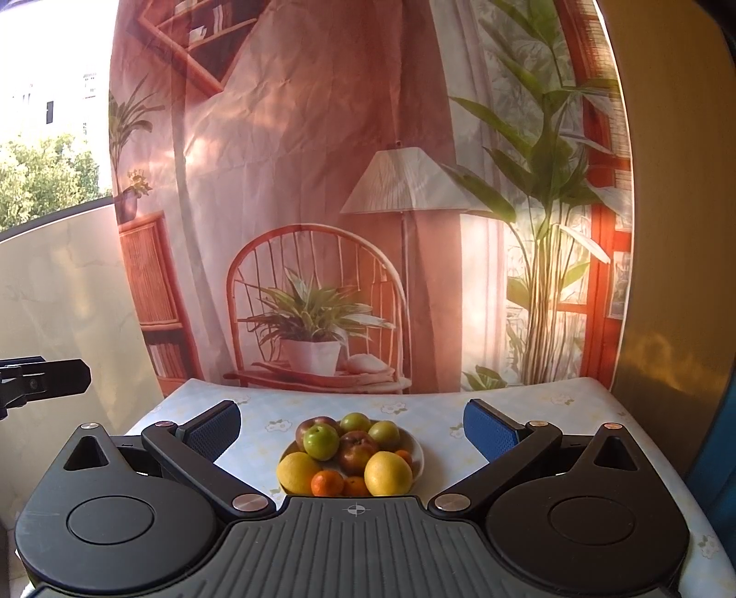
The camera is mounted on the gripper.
1. which one closer to camera, the spot at pixel (525, 106) or the spot at pixel (492, 319)?
The spot at pixel (525, 106).
2. Which is nearer to us in this shot, the spot at pixel (394, 341) or the spot at pixel (495, 397)?
The spot at pixel (495, 397).
3. Work out how far the spot at pixel (336, 416) is from the camera's viewpoint. In m, please.
~0.578 metres.
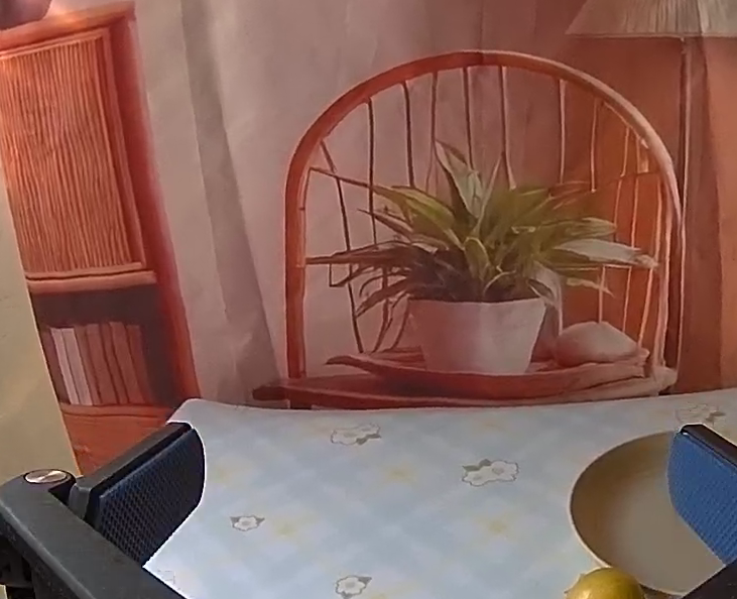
4. which one closer to camera, the spot at pixel (622, 474) or the spot at pixel (567, 304)?
The spot at pixel (622, 474).
5. Work out how far the spot at pixel (91, 426) is from the camera's viewpoint. In m, please.
~0.892 metres.
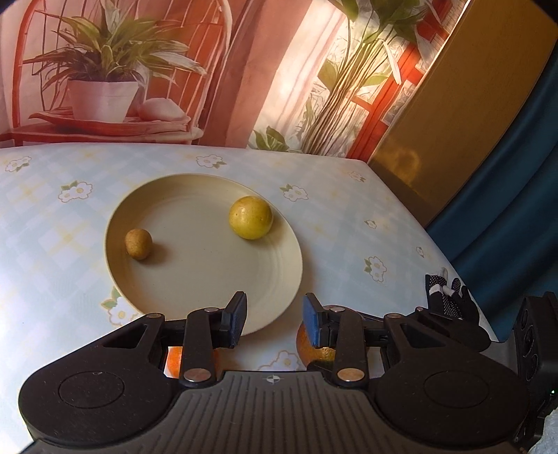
6. which one closer to camera, the spot at pixel (466, 252) or the spot at pixel (390, 193)?
The spot at pixel (390, 193).
7. Work out how far the spot at pixel (446, 139) is from the camera's viewpoint. In m, please.
~0.615 metres.
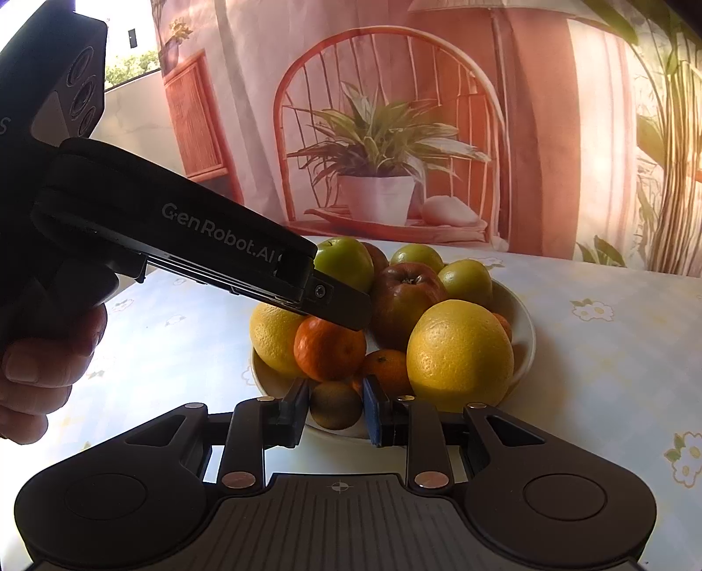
8. which one closer to camera, the spot at pixel (553, 136) or the spot at pixel (586, 374)?
The spot at pixel (586, 374).
9. Work out how far the spot at pixel (171, 395) is from the camera's viewpoint. In m, please.
~0.230 metres.
